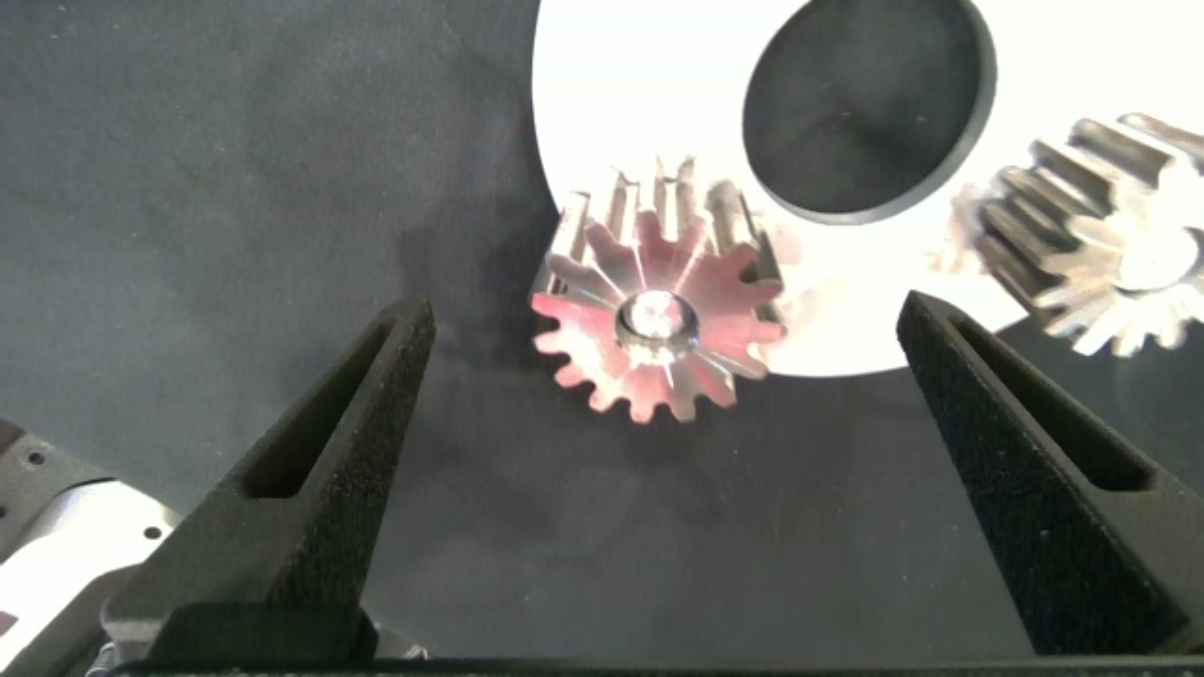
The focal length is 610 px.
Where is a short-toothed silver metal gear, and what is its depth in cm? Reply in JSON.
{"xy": [653, 301], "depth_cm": 11.7}
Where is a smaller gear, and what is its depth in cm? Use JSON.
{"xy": [1093, 224], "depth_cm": 10.6}
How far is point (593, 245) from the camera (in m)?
0.111
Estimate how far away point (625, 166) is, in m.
0.136
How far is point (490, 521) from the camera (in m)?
0.217
